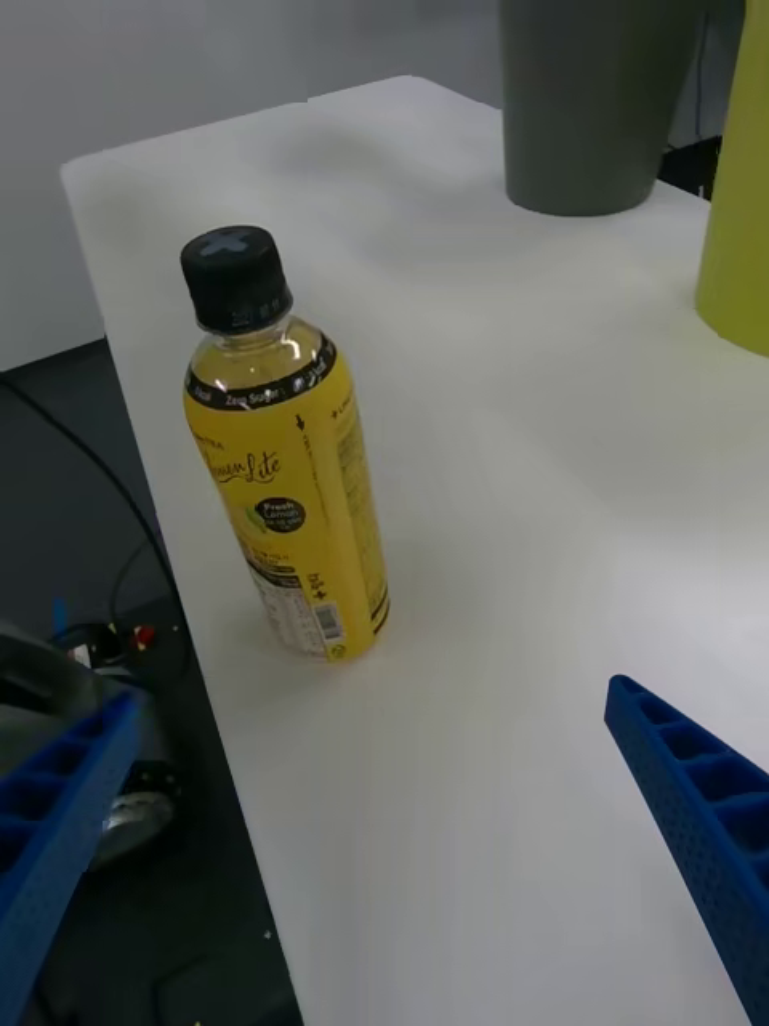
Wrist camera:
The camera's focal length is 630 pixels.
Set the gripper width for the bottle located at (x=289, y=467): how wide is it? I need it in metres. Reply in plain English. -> The bottle located at (x=289, y=467) is roughly 0.060 m across.
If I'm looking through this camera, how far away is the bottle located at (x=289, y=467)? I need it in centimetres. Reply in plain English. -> The depth of the bottle located at (x=289, y=467) is 22.2 cm.
